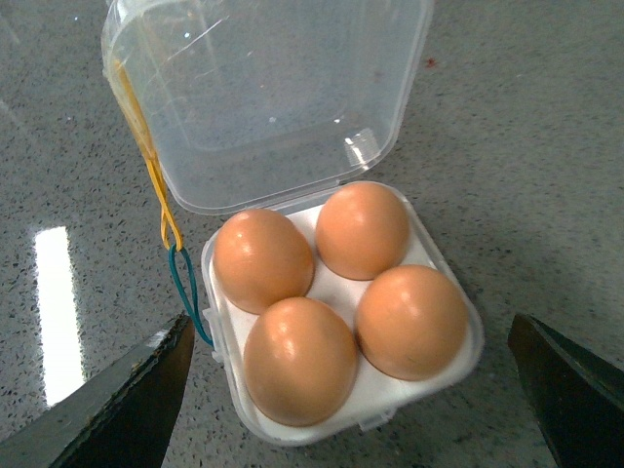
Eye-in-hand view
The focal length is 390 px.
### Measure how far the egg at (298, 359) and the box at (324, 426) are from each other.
3.1 cm

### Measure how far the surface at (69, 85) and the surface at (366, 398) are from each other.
32.0 cm

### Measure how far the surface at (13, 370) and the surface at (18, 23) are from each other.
33.7 cm

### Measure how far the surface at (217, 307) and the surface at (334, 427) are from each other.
6.6 cm

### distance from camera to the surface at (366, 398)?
14.3 cm

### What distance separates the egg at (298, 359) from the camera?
12.7 cm

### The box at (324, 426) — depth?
13.8 cm

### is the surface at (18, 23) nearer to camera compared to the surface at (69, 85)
no

